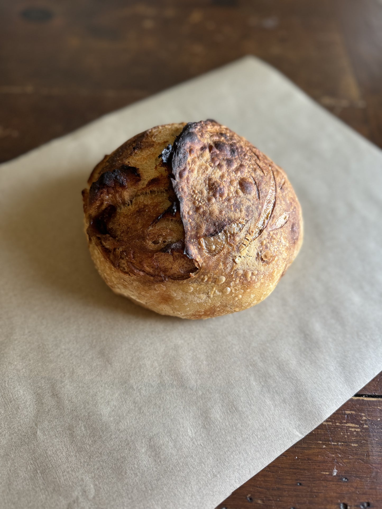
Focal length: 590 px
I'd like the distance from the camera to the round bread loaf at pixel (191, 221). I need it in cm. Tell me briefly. The distance from the camera to the round bread loaf at pixel (191, 221) is 52.6 centimeters.
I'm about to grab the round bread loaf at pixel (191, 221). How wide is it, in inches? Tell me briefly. For the round bread loaf at pixel (191, 221), the width is 8.1 inches.
